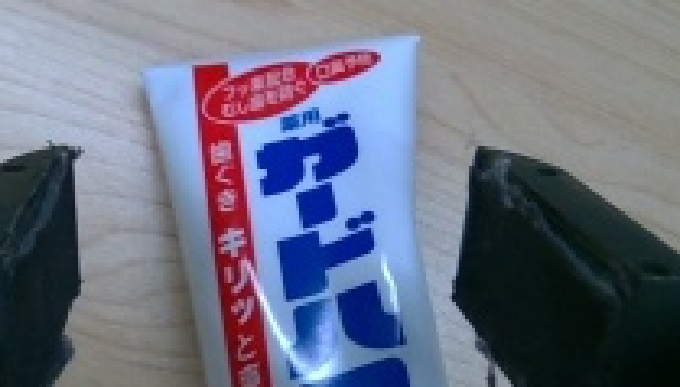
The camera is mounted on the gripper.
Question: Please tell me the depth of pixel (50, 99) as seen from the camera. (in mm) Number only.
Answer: 152

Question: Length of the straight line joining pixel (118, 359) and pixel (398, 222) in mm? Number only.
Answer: 62

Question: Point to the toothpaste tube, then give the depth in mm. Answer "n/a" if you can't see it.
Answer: (317, 323), 121 millimetres

